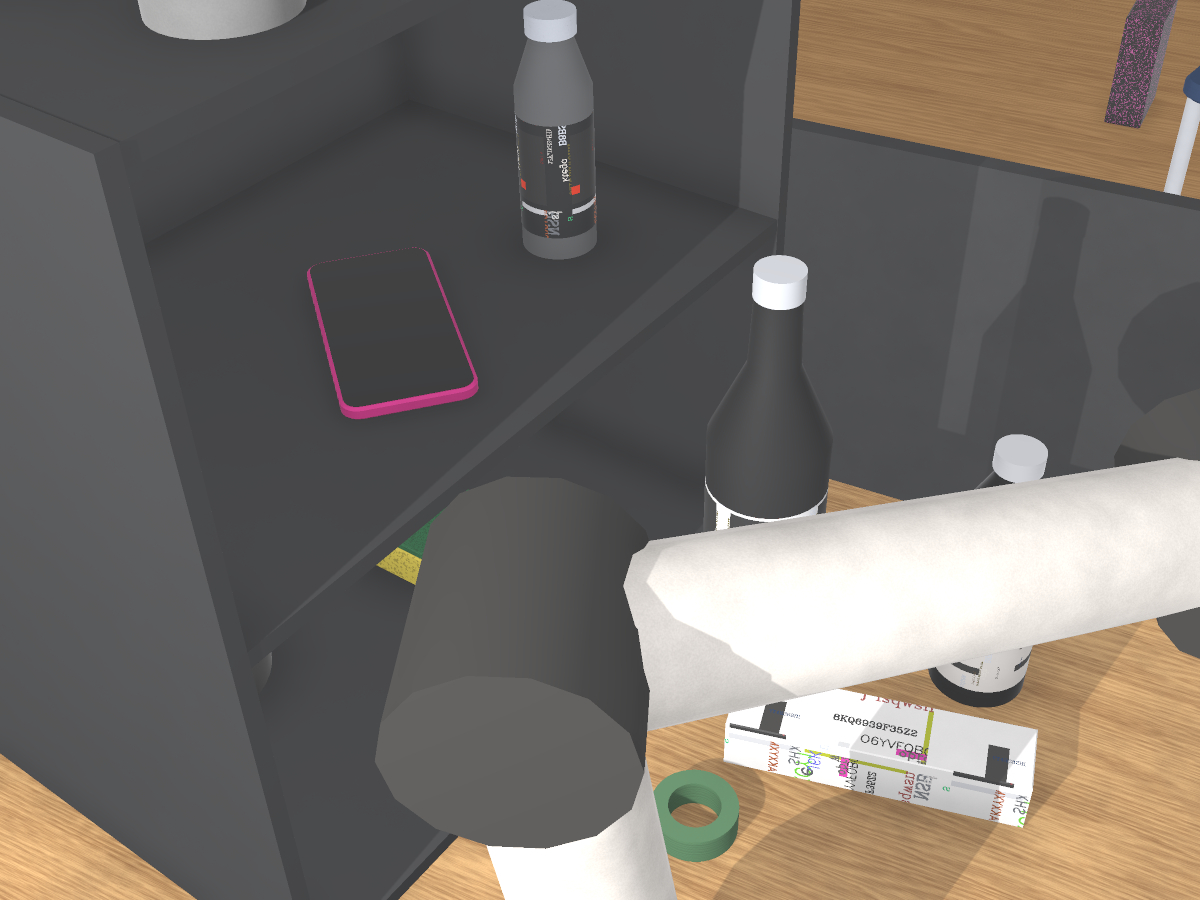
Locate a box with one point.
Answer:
[891, 752]

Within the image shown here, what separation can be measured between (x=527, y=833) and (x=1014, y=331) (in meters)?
0.977

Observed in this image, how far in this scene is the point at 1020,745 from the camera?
2.855ft

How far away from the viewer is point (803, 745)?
2.889 ft

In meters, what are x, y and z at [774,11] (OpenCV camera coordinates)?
(0.102, -0.257, 0.846)

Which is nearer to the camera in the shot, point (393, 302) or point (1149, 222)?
point (393, 302)

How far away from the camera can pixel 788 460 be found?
84.2 cm

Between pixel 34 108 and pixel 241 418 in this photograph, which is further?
pixel 241 418

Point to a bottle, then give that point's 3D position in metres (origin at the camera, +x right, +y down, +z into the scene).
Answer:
(555, 135), at (-0.026, -0.183, 0.841)

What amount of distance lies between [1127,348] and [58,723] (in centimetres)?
94.3

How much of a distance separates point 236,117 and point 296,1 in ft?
1.308

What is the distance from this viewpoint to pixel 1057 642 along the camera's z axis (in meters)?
0.986

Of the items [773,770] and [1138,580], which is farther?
[773,770]

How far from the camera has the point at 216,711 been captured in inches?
26.44

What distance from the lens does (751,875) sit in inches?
33.37

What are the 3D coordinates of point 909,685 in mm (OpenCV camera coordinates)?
(205, 156, 959)

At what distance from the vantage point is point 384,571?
1040mm

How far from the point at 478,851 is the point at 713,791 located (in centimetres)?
14.5

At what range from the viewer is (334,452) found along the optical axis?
75.1 cm
